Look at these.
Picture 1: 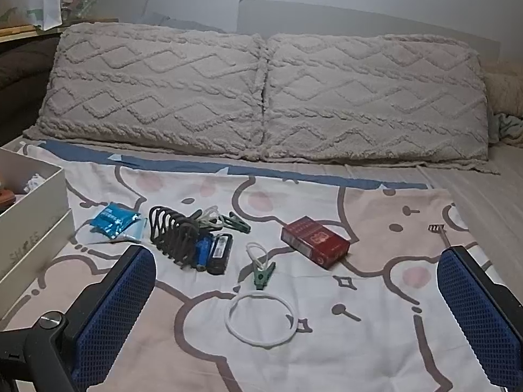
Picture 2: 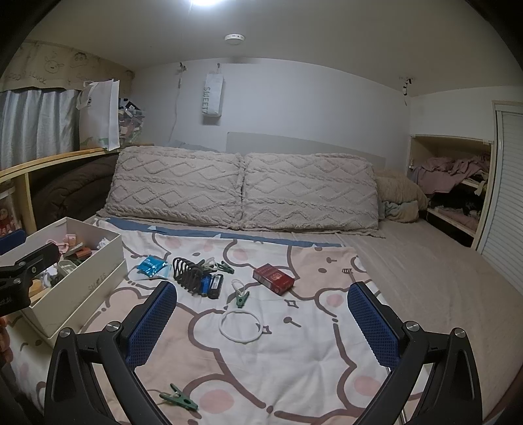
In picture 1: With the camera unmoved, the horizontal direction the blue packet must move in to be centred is right.
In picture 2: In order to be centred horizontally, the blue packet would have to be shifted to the right.
